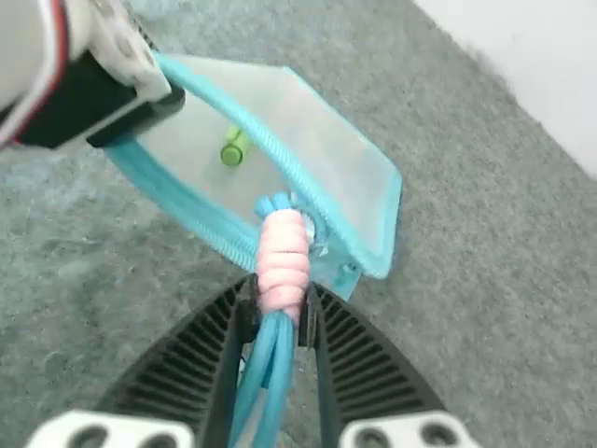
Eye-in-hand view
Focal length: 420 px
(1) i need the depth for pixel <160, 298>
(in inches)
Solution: about 10.2 inches
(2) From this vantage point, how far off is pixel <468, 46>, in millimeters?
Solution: about 400 millimeters
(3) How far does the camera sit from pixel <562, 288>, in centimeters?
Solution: about 33.6 centimeters
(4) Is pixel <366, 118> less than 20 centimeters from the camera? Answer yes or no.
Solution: no
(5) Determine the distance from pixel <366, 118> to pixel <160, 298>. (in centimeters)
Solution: about 21.6 centimeters
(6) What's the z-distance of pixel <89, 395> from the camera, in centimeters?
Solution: about 23.0 centimeters
